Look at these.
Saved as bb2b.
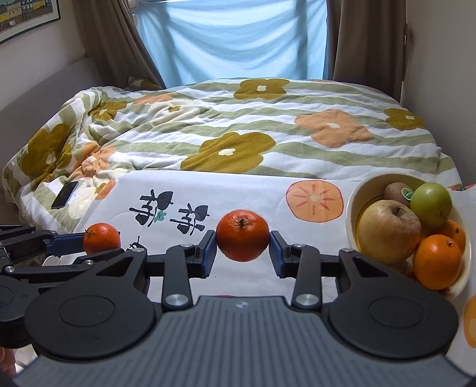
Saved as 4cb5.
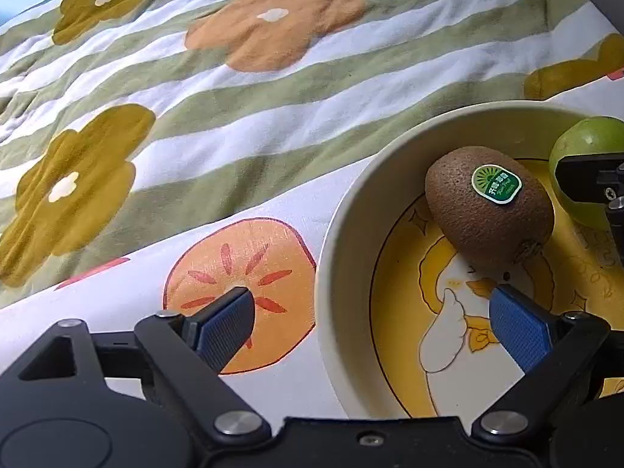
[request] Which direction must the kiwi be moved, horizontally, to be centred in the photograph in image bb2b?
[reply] left
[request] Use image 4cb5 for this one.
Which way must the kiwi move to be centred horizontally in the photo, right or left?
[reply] left
